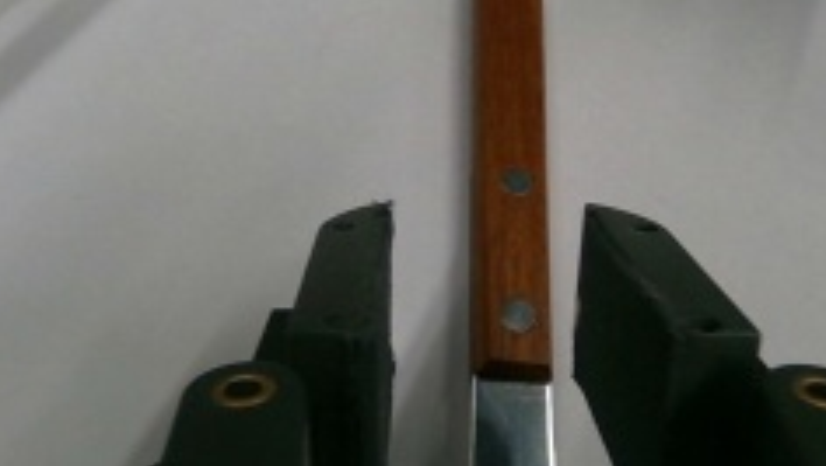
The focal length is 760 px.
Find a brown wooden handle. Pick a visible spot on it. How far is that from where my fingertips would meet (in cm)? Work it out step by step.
Where the fingertips would meet: pixel (489, 264), depth ≈ 11.2 cm
Brown wooden handle: pixel (509, 352), depth ≈ 12.2 cm
Ahead = object depth - fingertip depth = 12.2 - 11.2 = 1.0 cm
Right of the fingertips ≈ 0.4 cm
Down from the fingertips ≈ 1.5 cm
Total distance = √(ahead² + right² + down²) = √(1.0² + 0.4² + 1.5²) = 1.8 cm
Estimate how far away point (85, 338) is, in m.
0.12
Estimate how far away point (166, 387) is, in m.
0.12
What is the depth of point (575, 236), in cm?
14.8
